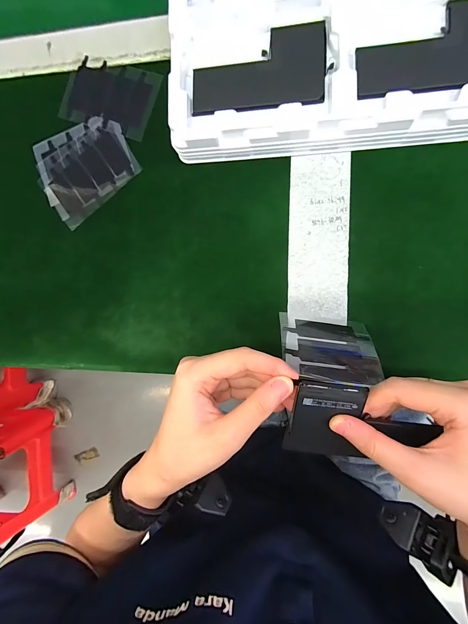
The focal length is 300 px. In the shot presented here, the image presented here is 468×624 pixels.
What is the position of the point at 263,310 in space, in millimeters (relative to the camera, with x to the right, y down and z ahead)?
(26, -1, 261)

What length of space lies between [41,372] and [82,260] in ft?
3.203

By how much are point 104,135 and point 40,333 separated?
0.205 meters

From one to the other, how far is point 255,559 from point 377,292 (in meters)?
0.249

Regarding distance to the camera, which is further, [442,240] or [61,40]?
[61,40]

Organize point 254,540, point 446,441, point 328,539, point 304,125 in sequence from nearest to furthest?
point 446,441, point 304,125, point 254,540, point 328,539

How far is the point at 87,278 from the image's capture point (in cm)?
29.5

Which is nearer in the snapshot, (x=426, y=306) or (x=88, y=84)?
(x=426, y=306)

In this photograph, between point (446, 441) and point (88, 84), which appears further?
point (88, 84)

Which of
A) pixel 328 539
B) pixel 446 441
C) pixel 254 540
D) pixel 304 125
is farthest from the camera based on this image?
pixel 328 539

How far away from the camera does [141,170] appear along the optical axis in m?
0.283

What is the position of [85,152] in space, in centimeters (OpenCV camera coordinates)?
(-14.5, -15.7, 29.1)

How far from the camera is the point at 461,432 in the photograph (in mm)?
161

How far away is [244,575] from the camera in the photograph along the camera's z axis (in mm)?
240

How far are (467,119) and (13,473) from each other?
173.7cm

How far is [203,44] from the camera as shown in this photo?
24.7cm

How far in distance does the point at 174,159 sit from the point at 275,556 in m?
0.366

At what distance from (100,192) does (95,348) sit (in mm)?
152

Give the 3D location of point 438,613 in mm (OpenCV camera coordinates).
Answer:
(162, 239, 235)

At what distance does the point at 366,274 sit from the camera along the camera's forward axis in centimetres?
25.0

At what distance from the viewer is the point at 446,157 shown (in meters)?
0.242

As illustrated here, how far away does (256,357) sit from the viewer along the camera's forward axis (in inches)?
7.39

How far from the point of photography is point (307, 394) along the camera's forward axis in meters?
0.183
